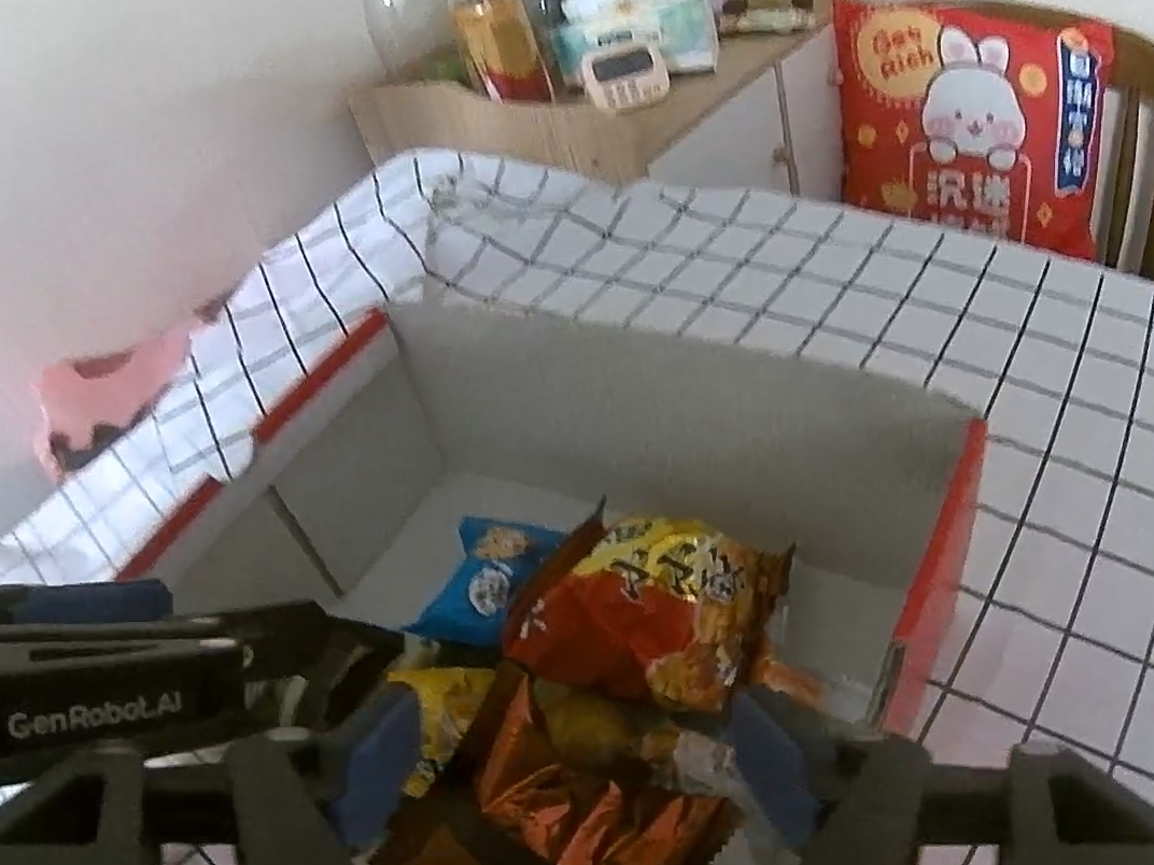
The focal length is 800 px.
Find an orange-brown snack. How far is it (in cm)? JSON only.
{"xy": [659, 617], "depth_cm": 27.6}
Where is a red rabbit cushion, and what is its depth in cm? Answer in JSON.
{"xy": [970, 116], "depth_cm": 77.2}
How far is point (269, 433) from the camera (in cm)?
32.5
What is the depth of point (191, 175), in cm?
62.9
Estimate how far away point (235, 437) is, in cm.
49.4
